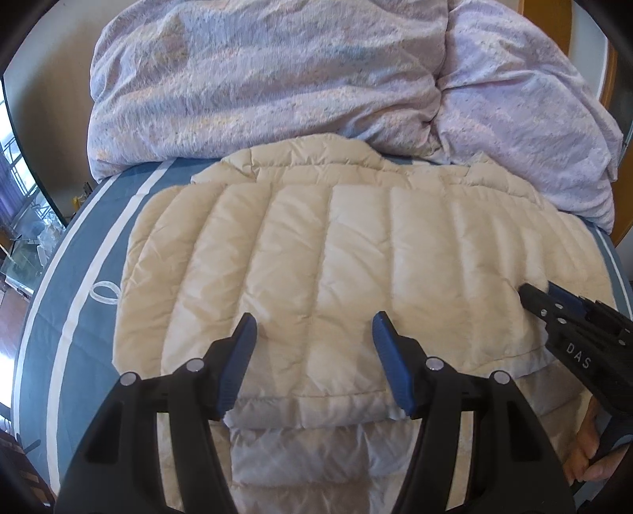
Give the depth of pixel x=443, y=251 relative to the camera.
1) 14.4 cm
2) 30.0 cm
1
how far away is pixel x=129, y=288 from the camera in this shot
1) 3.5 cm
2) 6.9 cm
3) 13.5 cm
3
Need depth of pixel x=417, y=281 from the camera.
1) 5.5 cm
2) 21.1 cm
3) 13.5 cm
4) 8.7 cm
3
